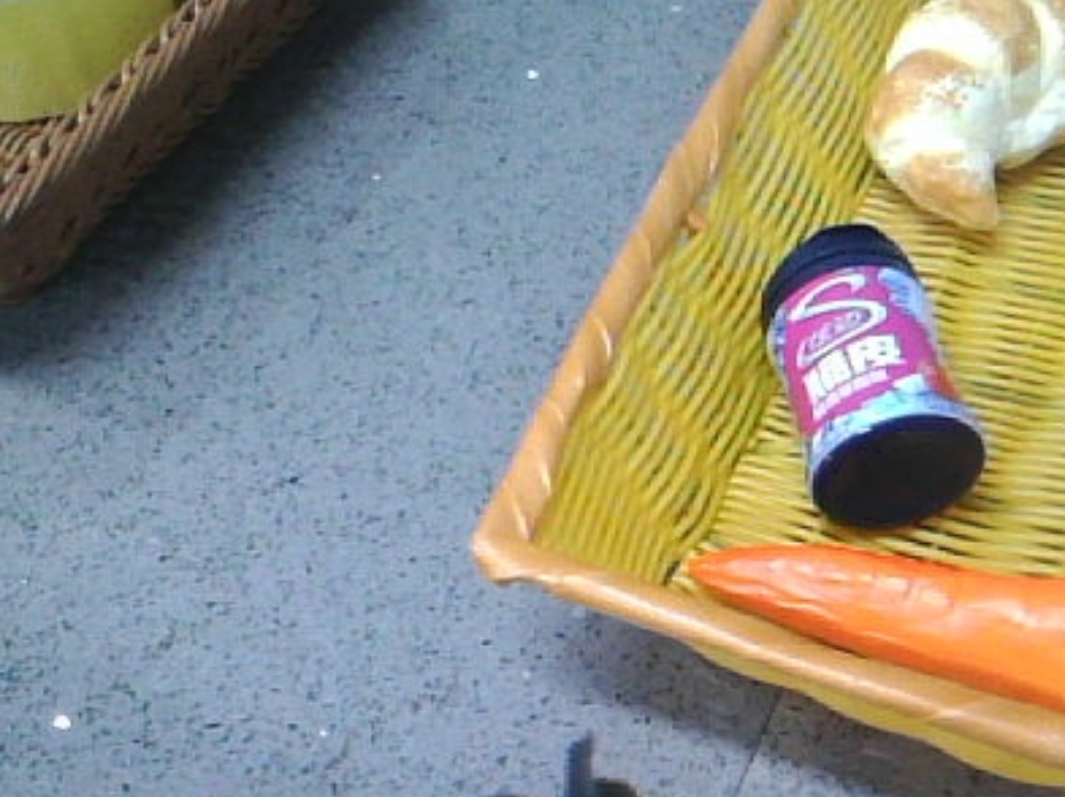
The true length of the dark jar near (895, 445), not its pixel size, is 0.087 meters.
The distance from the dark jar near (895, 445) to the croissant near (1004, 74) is 0.163 meters.
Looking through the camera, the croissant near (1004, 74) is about 0.437 meters away.
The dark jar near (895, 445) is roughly 0.042 meters across.
